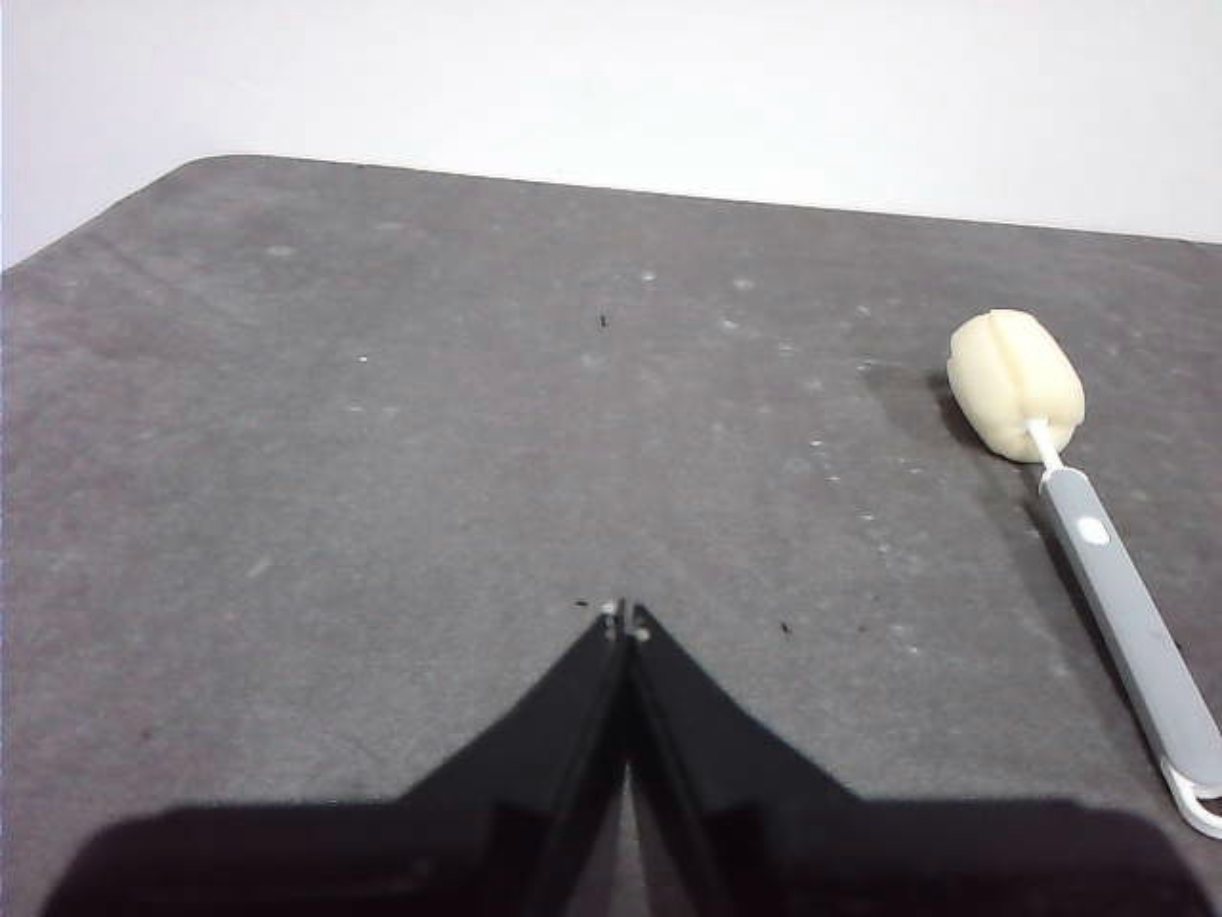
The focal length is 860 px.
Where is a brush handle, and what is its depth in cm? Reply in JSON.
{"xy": [1180, 730], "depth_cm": 26.7}
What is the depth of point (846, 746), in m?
0.261
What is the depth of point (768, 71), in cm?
68.3
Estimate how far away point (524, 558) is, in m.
0.323
